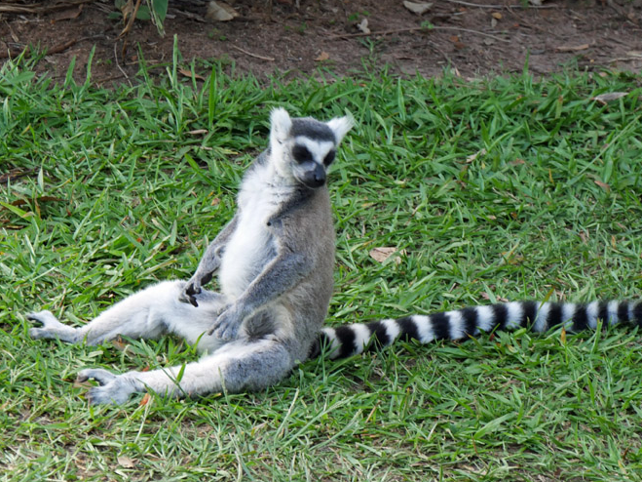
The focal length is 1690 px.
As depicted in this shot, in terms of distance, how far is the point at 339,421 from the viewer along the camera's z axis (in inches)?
269

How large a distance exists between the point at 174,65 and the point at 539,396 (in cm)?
471

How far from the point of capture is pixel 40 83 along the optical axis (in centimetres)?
1095

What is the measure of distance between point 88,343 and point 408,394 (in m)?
1.43

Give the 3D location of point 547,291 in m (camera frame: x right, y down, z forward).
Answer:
(1.20, 0.27, 8.93)

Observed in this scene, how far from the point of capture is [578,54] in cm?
1305

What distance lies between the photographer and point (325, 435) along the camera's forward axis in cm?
672

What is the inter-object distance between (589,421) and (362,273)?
7.13 feet

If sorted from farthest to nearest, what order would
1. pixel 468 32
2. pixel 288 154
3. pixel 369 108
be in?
pixel 468 32 → pixel 369 108 → pixel 288 154

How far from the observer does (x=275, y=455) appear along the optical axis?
6.40 meters

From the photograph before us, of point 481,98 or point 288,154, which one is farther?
point 481,98

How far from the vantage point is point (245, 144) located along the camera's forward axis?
10762 mm

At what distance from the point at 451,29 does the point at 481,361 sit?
5849mm

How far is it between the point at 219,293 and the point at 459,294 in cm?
150

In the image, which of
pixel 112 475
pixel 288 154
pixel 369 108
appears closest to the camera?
pixel 112 475

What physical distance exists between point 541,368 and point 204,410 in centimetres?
182

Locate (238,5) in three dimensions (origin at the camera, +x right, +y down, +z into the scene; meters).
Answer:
(-0.63, -1.79, 12.88)

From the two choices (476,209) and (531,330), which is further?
(476,209)

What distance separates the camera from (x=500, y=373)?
7.72 m

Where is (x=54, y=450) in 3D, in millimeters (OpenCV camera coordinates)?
(-980, 767, 6205)

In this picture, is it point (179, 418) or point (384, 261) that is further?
point (384, 261)

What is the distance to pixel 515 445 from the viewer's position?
6875 millimetres

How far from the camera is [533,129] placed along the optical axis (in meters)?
11.3
